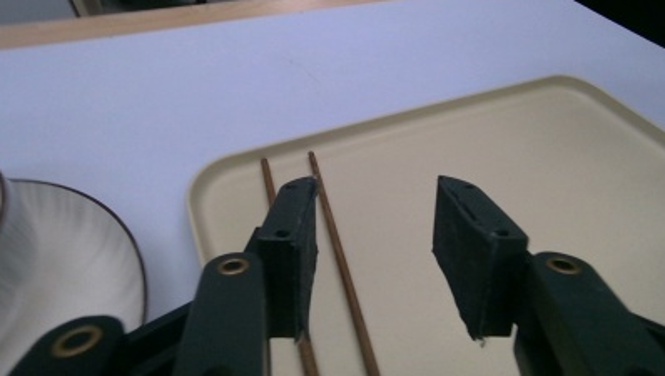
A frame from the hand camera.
1. Between the tray at (527, 142) and the chopsticks at (333, 228), which is at greater depth?
The tray.
2. Order the spot at (610, 121) and the spot at (493, 2) by distance to the camera: which is closest?
The spot at (610, 121).
3. When you look at this picture and think about how far things are from the camera, which would you say is nearer, the spot at (647, 296) or the spot at (159, 59)?
The spot at (647, 296).
4. Quick one: depth of the spot at (86, 149)? Answer in centimetres. A rough figure will do.
Around 25 cm.
